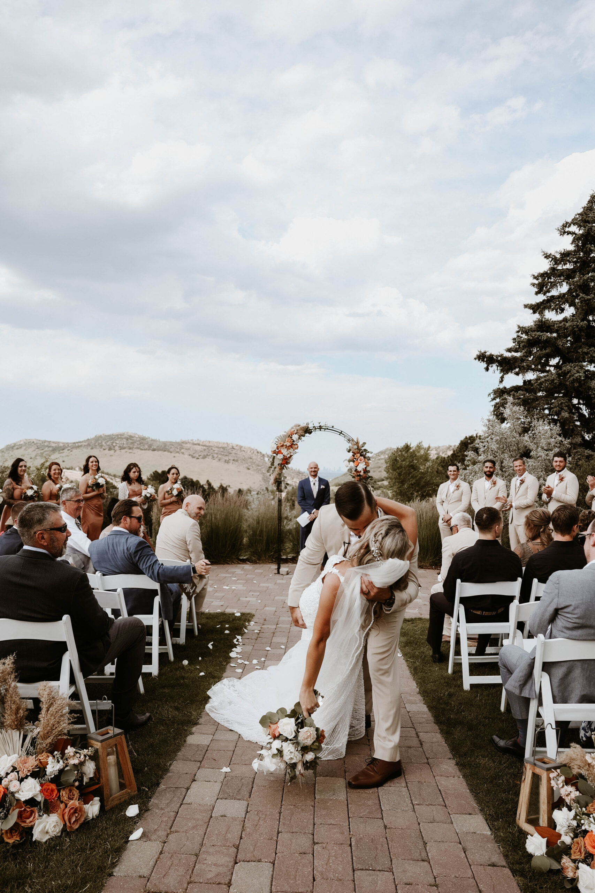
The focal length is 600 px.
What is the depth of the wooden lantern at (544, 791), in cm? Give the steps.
Opposite edges: (542, 757), (532, 834)
Real size ≈ 36.4 cm
Size in the image = √((542 - 532)² + (834 - 757)²) = 78 px
Depth = focal length × real size / size in the image = 600 × 36.4 / 78 = 280.0 cm
